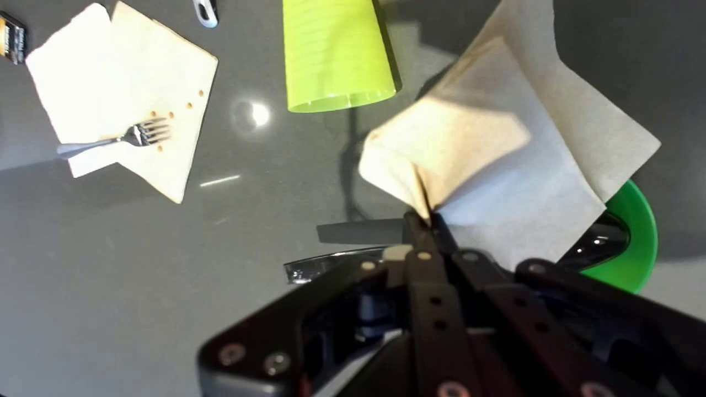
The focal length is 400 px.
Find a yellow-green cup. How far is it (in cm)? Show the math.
Location: (337, 64)
Edges: (285, 57), (385, 51)
Size in pixels = sqrt((385 - 285)^2 + (57 - 51)^2) = 100 px
True size: about 6.6 cm
Depth = focal length * true size / size in pixels = 400 * 6.6 / 100 = 26.4 cm
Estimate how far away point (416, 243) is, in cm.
14.0
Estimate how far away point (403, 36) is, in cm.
29.8
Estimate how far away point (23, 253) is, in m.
0.625
